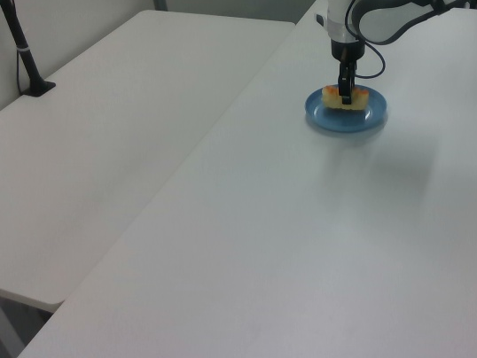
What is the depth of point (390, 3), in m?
0.96
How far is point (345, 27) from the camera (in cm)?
111.3
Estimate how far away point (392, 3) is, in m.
0.96
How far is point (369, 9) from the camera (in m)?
0.98
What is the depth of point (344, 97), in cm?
125.1
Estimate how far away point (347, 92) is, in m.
1.21
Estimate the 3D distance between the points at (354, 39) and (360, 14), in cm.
14.3
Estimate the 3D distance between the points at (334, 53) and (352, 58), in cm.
4.1
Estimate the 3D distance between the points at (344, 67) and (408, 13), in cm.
25.8
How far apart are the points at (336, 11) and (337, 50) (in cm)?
9.9
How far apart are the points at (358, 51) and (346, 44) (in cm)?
3.1
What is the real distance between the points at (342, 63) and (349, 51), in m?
0.04
